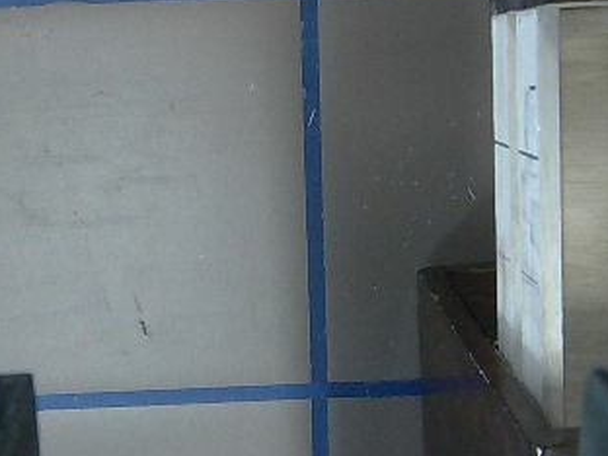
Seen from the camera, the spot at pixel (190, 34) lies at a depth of 48.7 cm.
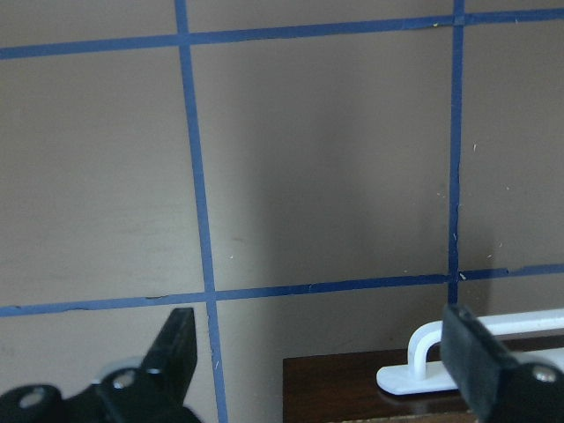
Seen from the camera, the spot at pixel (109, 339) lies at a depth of 40.9 cm.
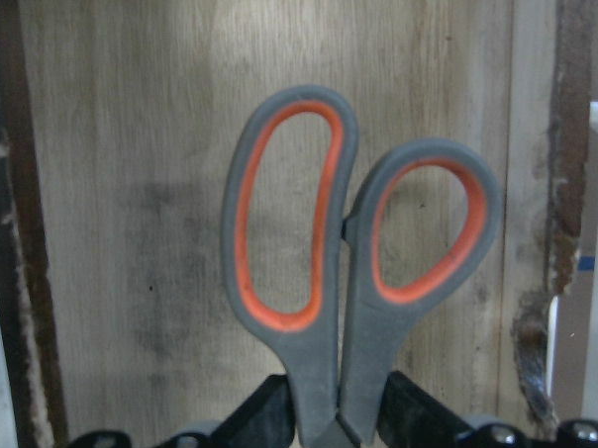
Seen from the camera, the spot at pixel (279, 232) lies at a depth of 20.4 cm.
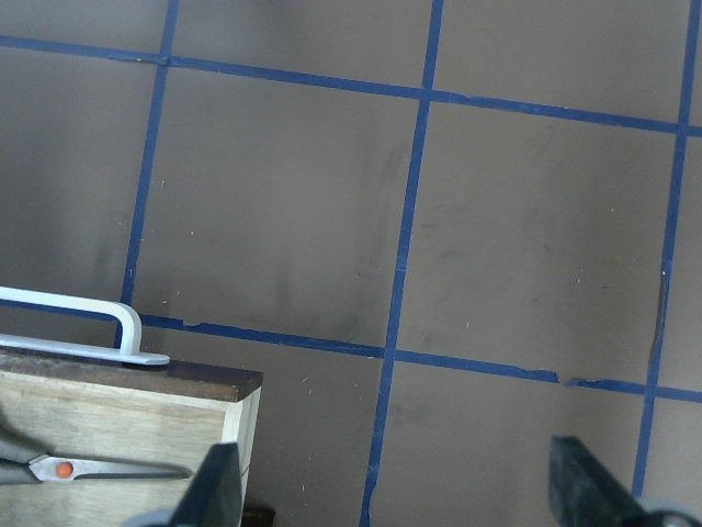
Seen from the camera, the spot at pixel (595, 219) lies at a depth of 45.8 cm.
